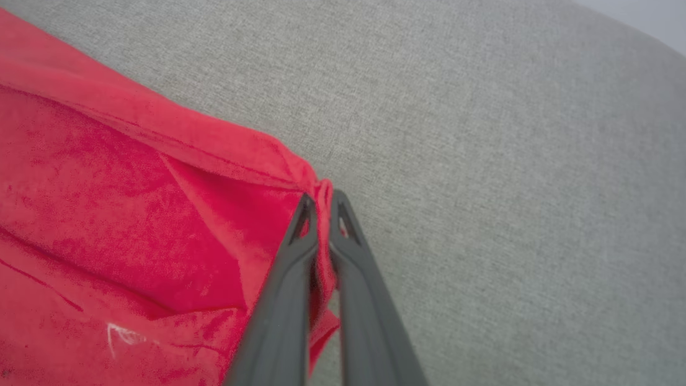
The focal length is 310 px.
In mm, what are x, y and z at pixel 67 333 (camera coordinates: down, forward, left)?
(65, 127, 125)

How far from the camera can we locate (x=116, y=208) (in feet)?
0.483

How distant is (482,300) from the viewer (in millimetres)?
165

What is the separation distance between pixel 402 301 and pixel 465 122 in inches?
4.55

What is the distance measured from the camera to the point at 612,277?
18.2 centimetres

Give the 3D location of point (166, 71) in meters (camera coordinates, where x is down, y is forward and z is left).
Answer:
(-0.074, 0.172, 0.107)

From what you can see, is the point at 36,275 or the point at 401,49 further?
the point at 401,49

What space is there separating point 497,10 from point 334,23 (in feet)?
0.438

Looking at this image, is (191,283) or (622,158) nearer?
(191,283)

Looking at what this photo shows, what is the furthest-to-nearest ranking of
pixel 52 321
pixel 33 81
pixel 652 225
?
1. pixel 652 225
2. pixel 33 81
3. pixel 52 321

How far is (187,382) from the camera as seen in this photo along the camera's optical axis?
13.0cm

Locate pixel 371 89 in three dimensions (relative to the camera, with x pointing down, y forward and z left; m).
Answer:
(-0.066, 0.190, -0.017)

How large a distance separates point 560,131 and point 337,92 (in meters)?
0.150

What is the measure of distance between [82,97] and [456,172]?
0.213 m

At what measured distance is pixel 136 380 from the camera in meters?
0.127

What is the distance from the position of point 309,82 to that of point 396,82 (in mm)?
56

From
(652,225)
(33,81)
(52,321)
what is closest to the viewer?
(52,321)

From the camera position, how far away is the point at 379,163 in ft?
0.576

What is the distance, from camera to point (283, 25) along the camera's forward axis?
0.196m

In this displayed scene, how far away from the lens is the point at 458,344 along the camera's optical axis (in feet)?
0.515

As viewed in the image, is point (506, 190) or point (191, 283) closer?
point (191, 283)

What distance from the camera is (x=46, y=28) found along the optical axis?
0.170 metres

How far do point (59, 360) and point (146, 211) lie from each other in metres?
0.075
